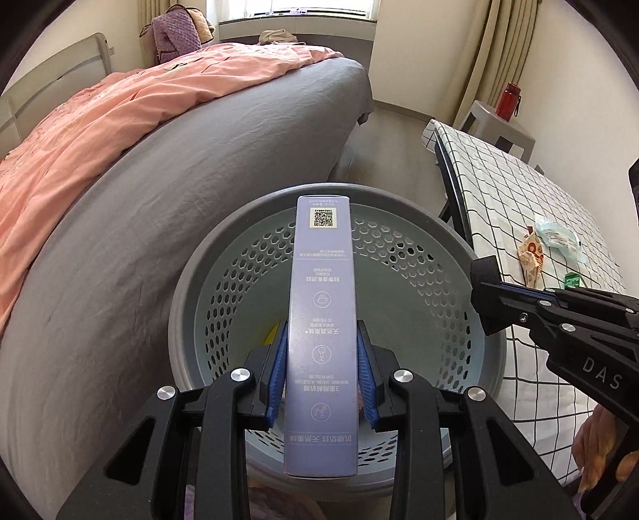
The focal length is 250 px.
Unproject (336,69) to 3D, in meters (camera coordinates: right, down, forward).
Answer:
(0.052, -0.652, 0.585)

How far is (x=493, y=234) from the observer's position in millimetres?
248

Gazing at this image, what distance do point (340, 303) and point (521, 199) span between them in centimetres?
44.2

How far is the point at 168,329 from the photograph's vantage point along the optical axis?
144 mm

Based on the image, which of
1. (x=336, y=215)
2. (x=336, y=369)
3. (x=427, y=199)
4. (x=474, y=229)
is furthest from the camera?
(x=427, y=199)

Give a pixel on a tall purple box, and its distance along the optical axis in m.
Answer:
[322, 320], 0.109 m

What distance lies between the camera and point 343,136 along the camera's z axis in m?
0.700

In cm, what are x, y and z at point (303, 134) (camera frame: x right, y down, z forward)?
(-3.0, -24.4, 38.3)

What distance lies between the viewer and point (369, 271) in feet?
0.994

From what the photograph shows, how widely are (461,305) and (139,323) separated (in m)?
0.290

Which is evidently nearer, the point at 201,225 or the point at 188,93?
the point at 201,225

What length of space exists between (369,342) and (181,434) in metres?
0.081

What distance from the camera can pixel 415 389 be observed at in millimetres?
69

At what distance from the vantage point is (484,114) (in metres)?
0.679

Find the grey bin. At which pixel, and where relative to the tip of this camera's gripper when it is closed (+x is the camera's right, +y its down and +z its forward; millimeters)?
(223,256), offset (-85, -49, 72)

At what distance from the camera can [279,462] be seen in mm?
114

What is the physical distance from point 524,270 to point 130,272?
40.9cm

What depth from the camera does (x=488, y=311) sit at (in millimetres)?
115

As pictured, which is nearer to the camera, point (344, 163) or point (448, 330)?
point (448, 330)
